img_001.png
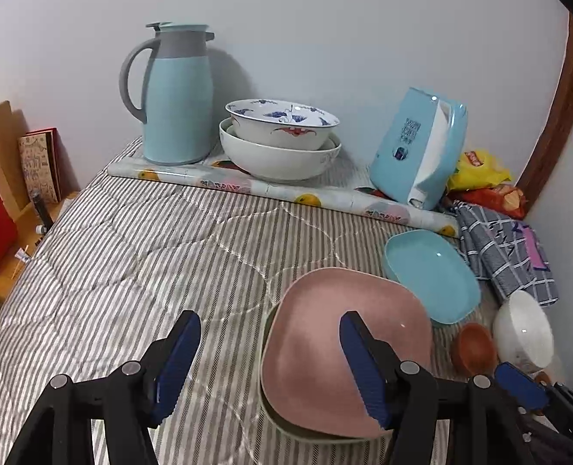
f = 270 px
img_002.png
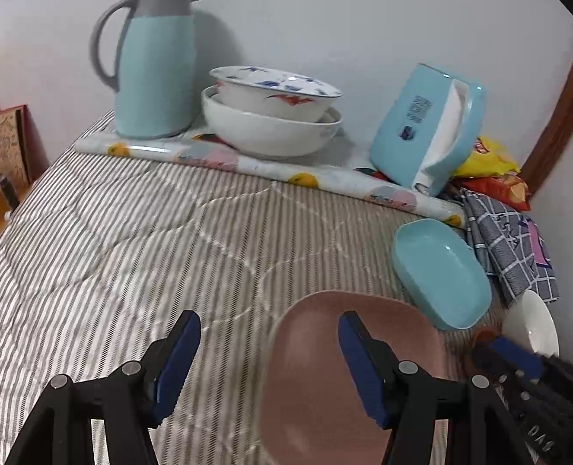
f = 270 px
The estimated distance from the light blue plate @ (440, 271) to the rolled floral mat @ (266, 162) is 0.255 m.
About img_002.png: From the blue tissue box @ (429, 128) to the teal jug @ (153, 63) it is 0.382 m.
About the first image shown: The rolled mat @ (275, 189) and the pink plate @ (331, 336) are 0.223 m apart.
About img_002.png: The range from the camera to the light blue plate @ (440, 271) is 0.288 m.
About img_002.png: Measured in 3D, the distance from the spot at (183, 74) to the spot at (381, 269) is 0.356 m.
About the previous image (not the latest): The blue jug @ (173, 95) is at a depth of 0.336 m.
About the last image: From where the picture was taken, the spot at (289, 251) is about 0.263 m away.
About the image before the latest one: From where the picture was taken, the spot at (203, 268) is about 0.283 m away.
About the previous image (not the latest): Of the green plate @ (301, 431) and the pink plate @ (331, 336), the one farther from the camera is the pink plate.
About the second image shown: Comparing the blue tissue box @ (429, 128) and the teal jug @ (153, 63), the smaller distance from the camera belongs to the teal jug.
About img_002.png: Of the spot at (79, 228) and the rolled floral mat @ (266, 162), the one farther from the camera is the rolled floral mat @ (266, 162).
